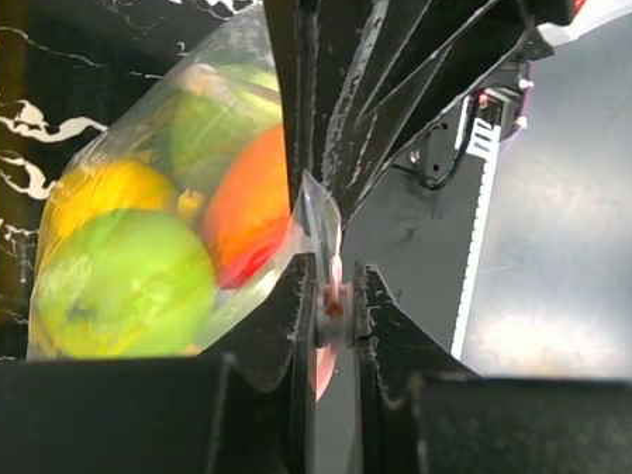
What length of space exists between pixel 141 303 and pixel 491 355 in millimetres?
332

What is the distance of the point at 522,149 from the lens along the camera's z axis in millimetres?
514

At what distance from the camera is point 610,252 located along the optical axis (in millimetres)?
537

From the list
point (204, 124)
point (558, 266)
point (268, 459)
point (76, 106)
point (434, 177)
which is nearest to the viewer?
point (268, 459)

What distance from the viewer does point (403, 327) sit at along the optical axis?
0.313ft

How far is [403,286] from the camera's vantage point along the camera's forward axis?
46.0cm

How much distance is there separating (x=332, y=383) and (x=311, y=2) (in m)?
0.361

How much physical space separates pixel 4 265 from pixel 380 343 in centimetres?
35.5

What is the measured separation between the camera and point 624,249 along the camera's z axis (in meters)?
0.544

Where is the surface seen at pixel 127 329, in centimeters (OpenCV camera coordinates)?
(-8.7, 4.2, 26.0)

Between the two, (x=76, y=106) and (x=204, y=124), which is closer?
(x=204, y=124)

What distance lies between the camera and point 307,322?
10.4 cm

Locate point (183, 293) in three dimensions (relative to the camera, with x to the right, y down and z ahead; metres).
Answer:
(-0.061, 0.026, 0.262)

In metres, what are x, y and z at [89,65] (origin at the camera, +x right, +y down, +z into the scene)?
(-0.164, -0.125, 0.398)

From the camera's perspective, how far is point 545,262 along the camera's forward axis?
20.08 inches

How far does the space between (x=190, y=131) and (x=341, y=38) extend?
0.196 m

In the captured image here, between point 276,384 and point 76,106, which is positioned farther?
point 76,106

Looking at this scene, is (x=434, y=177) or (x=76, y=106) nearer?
(x=76, y=106)

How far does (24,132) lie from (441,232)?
330 millimetres

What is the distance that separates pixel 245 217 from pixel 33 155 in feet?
0.666

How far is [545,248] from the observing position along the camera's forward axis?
51.2 centimetres

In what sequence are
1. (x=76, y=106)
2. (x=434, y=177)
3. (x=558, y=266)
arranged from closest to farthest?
(x=76, y=106), (x=434, y=177), (x=558, y=266)

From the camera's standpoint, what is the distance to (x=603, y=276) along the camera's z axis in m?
0.532
